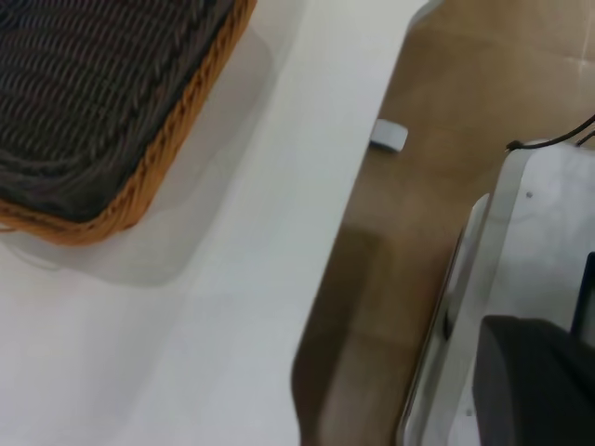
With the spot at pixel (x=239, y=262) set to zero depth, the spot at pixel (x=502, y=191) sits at 39 centimeters.
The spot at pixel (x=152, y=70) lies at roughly 32 centimeters from the camera.
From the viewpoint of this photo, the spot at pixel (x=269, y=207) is 46 centimeters away.
